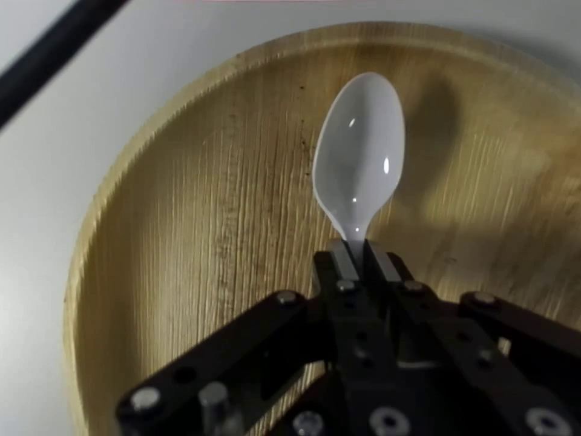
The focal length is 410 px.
<question>Measure the width of the white plastic spoon at pixel column 361, row 145 from the image. [cm] Roughly is fine. Say it as you would aloud.</question>
<answer>four centimetres</answer>
<question>Which one is deeper in the image, the white plastic spoon at pixel column 361, row 145 or the round wooden-looking plate at pixel column 182, row 212?</question>
<answer>the round wooden-looking plate</answer>
<question>I'd like the real length of the white plastic spoon at pixel column 361, row 145, please. [cm] Roughly is fine. Say it as you would aloud.</question>
<answer>six centimetres</answer>
